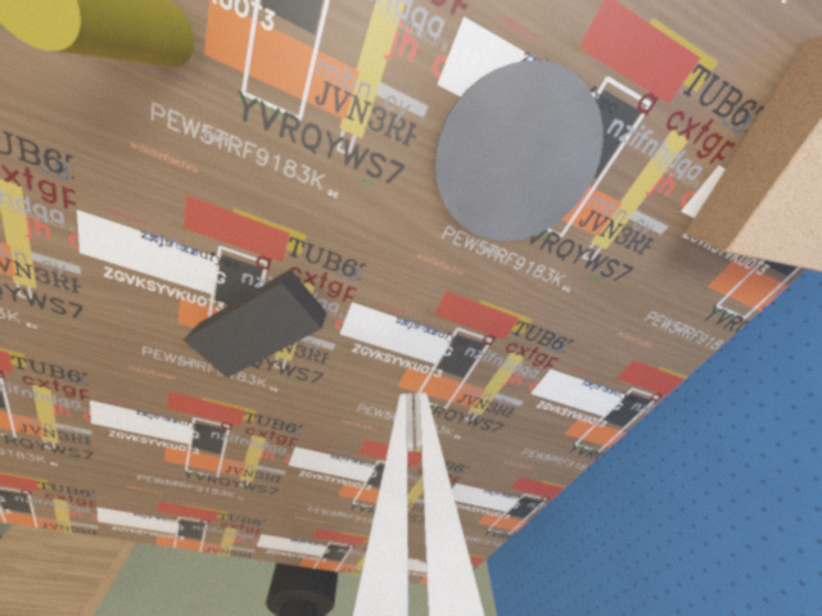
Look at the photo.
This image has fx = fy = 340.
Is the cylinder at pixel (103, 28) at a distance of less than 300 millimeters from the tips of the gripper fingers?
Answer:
Yes
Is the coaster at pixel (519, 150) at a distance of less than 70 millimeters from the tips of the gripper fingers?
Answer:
No
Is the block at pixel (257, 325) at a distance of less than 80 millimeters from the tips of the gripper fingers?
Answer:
No
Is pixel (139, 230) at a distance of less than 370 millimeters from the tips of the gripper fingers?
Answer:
Yes
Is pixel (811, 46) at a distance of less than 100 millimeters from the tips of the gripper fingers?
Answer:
No
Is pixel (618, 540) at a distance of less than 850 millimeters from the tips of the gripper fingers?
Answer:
Yes
